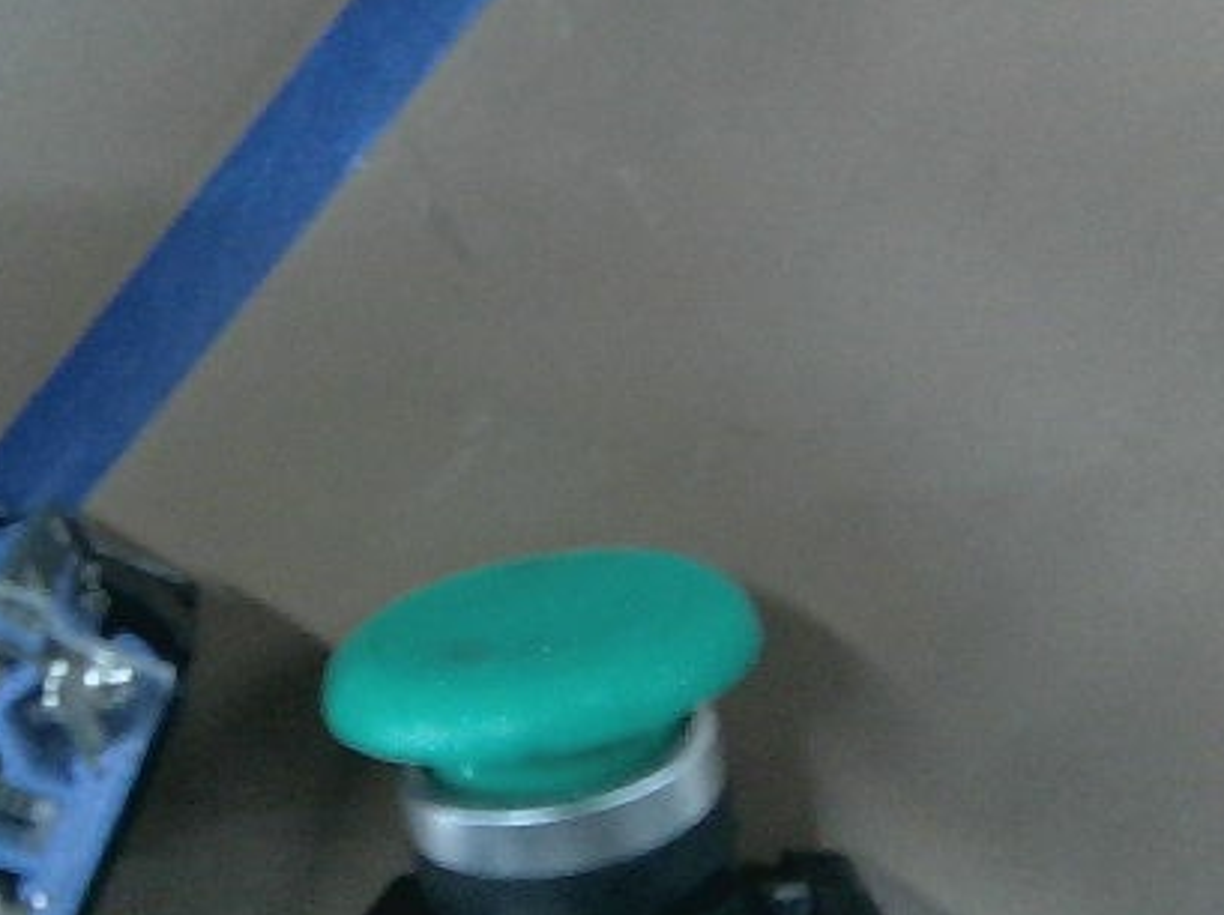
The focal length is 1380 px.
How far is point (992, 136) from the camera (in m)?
0.143
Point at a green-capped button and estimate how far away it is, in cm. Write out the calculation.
Location: (537, 677)
Edge pixels: (331, 725), (757, 630)
Size in the image = √((757 - 331)² + (725 - 630)²) = 436 px
Real size ≈ 4.0 cm
Depth = focal length × real size / size in the image = 1380 × 4.0 / 436 = 12.7 cm
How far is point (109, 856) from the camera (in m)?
0.114
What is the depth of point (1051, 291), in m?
0.146
